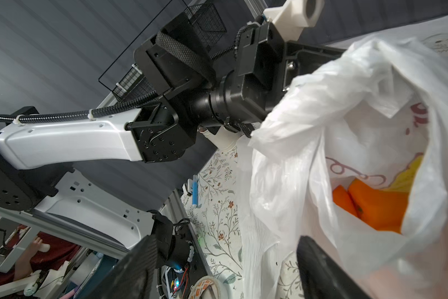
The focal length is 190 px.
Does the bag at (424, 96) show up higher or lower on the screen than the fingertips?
higher
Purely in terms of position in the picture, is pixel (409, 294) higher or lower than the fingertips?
lower
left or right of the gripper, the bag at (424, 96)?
right
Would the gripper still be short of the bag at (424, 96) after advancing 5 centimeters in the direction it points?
no
